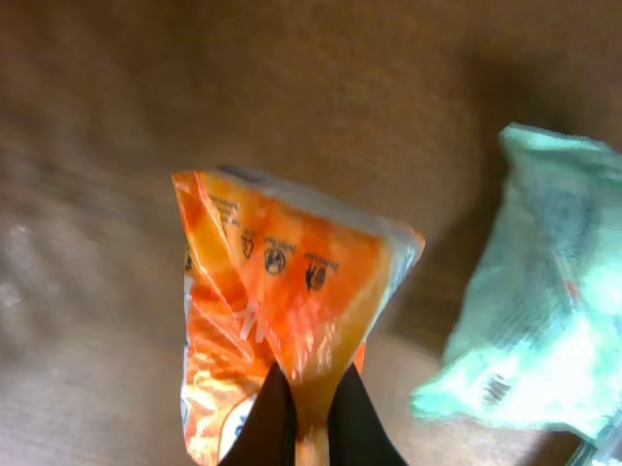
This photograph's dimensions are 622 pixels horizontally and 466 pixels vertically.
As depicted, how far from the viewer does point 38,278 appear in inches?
7.84

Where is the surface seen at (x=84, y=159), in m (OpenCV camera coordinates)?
(-0.096, -0.031, 0.179)

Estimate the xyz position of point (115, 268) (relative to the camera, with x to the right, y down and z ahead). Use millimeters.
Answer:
(-89, 16, 193)

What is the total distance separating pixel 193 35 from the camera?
16.0 cm

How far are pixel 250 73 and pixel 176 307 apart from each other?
0.359 feet

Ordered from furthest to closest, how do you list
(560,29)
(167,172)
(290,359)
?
(167,172)
(560,29)
(290,359)

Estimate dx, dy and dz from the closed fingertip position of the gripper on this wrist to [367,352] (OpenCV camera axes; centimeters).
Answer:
(2.5, 2.1, 9.8)

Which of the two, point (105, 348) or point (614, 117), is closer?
point (614, 117)

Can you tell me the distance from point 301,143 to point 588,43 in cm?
11.0

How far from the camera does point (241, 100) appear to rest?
165mm

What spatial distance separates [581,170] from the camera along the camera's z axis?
12.7 centimetres

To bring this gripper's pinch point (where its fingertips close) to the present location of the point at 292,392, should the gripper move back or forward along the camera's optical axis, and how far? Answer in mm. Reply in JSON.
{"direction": "back", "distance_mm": 17}

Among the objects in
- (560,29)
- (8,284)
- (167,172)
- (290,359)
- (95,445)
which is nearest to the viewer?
(290,359)

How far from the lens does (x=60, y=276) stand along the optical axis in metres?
0.197

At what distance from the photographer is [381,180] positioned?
169 millimetres

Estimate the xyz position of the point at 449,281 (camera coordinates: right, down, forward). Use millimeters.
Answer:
(59, 21, 179)

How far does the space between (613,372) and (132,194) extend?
19.6 cm

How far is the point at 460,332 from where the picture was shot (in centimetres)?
16.0

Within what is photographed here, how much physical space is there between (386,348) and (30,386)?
0.185 metres

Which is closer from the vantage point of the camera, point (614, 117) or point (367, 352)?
point (614, 117)

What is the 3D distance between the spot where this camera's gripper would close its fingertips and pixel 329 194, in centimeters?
9.3

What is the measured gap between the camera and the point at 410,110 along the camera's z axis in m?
0.160

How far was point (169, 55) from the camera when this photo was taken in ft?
0.534

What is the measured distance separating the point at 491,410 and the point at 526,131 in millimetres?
106

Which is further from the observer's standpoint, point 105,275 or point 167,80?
point 105,275

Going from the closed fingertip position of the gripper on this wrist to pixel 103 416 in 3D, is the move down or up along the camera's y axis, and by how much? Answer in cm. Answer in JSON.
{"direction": "down", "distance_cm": 6.3}

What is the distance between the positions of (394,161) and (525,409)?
4.21 inches
